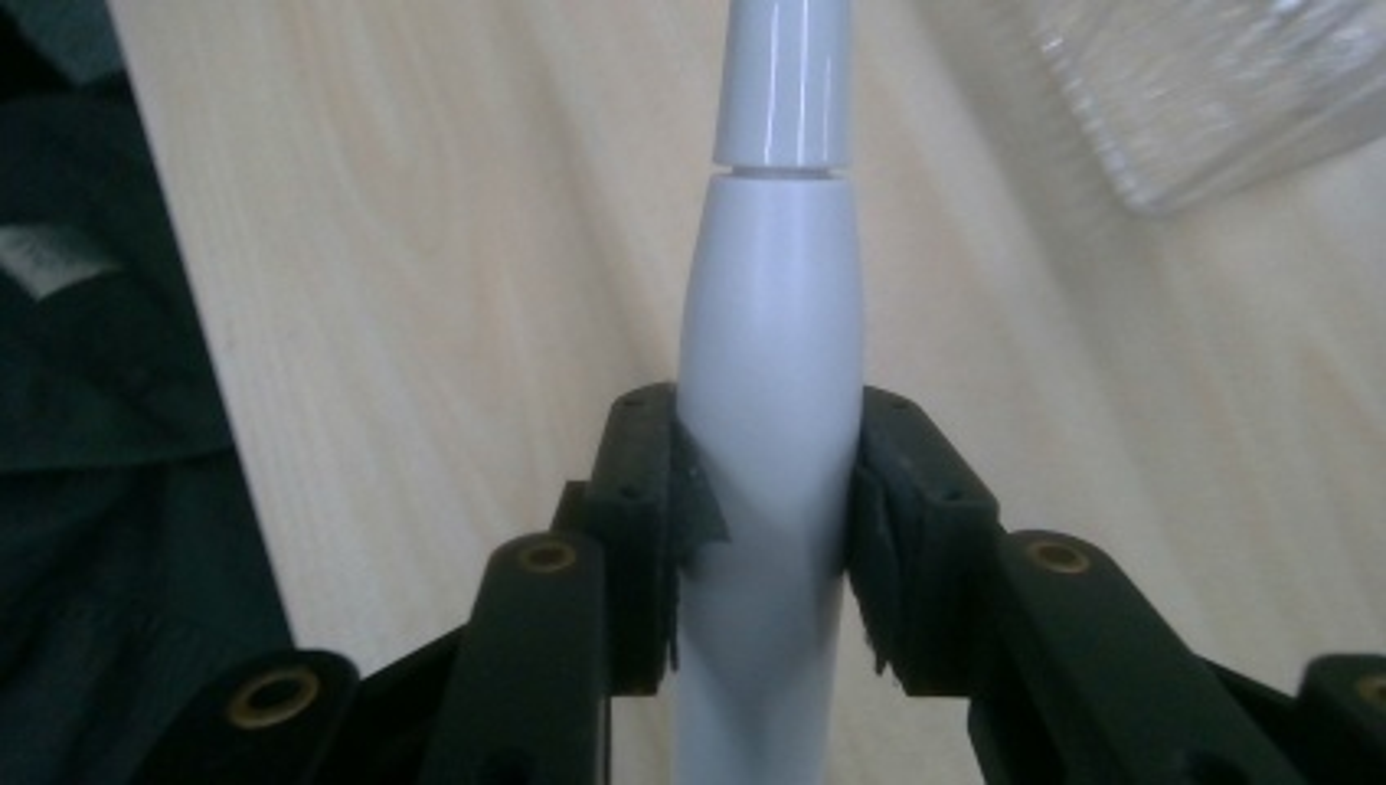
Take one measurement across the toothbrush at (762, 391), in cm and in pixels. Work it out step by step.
Actual span ~ 2.2 cm
Edge pixels: (678, 391), (861, 393)
Span in pixels = sqrt((861 - 678)**2 + (393 - 391)**2) = 183 px
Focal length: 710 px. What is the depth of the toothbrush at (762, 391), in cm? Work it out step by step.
Depth = focal length * actual span / span in pixels = 710 * 2.2 / 183 = 8.5 cm
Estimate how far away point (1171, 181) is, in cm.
17.1
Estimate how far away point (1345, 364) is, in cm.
17.5
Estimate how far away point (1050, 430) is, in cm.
17.5
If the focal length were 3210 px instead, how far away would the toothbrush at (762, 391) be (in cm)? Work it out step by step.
Depth = focal length * actual span / span in pixels = 3210 * 2.2 / 183 = 38.6 cm
